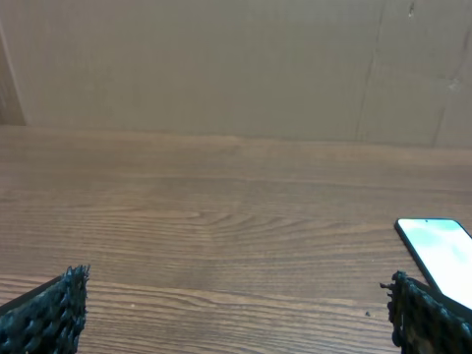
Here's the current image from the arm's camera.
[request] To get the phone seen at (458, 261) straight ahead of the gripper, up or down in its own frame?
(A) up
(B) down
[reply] (B)
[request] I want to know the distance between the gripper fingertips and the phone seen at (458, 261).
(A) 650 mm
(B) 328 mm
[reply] (B)
